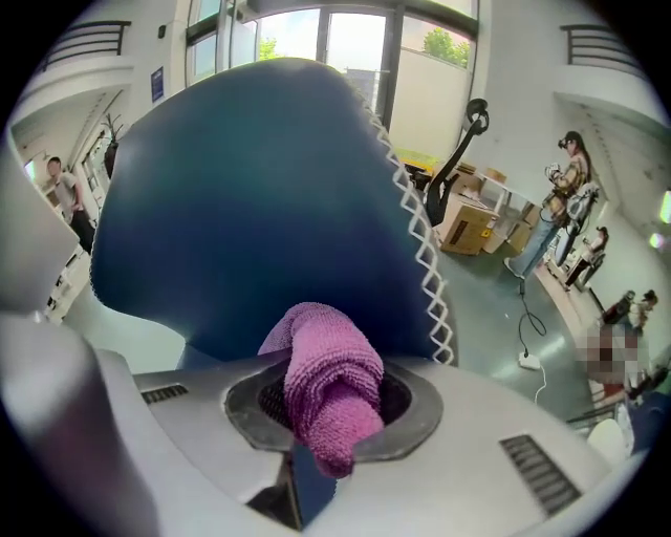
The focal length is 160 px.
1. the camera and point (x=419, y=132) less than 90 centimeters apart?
no
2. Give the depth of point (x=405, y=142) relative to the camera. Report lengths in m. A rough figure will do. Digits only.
1.52
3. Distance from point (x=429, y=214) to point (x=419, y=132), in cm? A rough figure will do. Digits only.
146
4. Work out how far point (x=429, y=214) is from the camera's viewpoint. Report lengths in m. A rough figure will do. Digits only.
0.84
